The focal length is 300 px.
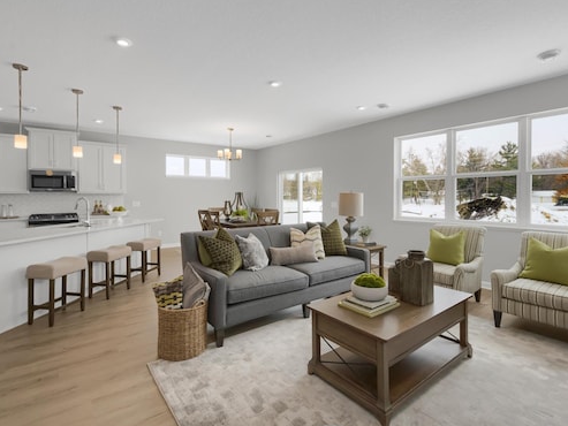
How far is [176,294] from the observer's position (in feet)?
9.62

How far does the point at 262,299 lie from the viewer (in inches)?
111

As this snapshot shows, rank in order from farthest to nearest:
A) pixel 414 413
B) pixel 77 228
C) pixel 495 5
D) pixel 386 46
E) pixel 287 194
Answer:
pixel 287 194 → pixel 77 228 → pixel 386 46 → pixel 495 5 → pixel 414 413

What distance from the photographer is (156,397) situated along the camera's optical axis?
78.0 inches

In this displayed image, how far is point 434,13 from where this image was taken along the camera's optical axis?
229 cm

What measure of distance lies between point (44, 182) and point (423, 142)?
6.87 metres

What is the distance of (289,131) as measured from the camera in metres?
6.50

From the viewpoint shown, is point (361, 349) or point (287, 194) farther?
point (287, 194)

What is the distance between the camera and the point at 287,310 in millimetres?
3489

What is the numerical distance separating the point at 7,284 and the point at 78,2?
8.66 ft

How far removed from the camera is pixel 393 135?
5.30 metres

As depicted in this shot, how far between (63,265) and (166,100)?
2599 millimetres

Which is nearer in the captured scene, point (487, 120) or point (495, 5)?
point (495, 5)

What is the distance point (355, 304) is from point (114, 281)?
368cm

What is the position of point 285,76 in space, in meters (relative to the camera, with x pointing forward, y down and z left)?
(3.48, -1.61, -0.01)

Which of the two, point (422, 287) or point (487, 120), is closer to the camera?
point (422, 287)

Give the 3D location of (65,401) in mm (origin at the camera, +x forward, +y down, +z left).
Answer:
(1927, 1201, 1403)

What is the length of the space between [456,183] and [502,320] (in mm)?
2187

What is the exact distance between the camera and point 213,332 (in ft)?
9.61

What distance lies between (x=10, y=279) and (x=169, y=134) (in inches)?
176

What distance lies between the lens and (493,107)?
13.5 feet

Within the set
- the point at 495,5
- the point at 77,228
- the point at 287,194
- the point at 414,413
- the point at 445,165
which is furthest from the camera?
the point at 287,194

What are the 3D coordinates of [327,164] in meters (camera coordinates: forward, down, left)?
(6.59, -1.08, -0.95)
